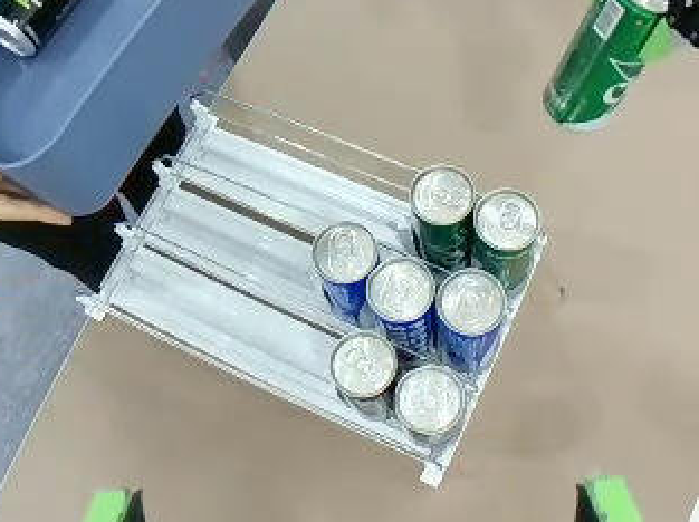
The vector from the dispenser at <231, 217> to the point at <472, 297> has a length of 0.29 m.
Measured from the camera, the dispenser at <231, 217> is 0.79 m away.
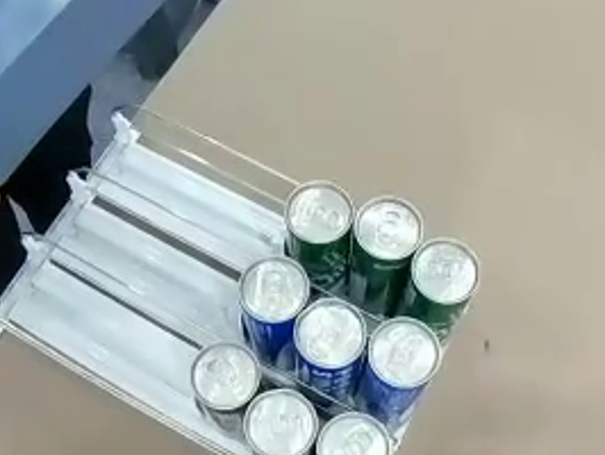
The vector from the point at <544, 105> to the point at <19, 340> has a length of 0.57 m.
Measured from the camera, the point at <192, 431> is 0.68 m away.
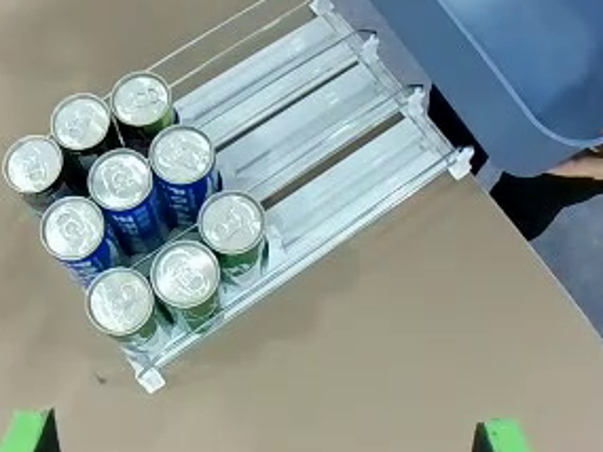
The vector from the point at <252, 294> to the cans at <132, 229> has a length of 0.15 m.
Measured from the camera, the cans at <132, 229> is 0.60 m away.
